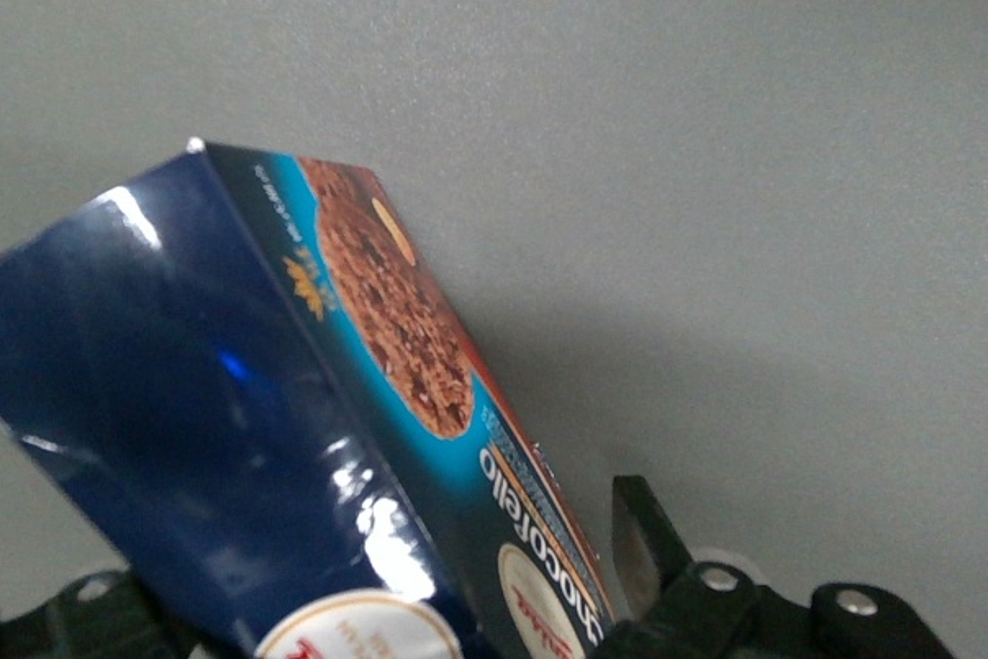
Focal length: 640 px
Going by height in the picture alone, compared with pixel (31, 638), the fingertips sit higher.
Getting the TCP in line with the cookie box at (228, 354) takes 2.3 centimeters left and 5.2 centimeters up.
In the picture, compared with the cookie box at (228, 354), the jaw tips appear lower.
